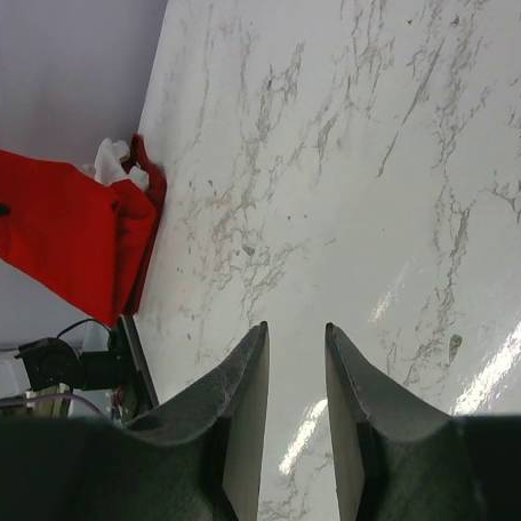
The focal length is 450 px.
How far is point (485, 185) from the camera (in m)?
0.230
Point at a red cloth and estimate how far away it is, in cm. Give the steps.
Location: (73, 233)
Endpoints: (37, 279), (71, 164)
Size in the image = sqrt((71 - 37)^2 + (279 - 164)^2) = 120 px
Real size ≈ 18.4 cm
Distance = focal length * real size / size in the image = 450 * 18.4 / 120 = 69.0 cm
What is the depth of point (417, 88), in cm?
27.0
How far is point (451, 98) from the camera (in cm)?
25.0
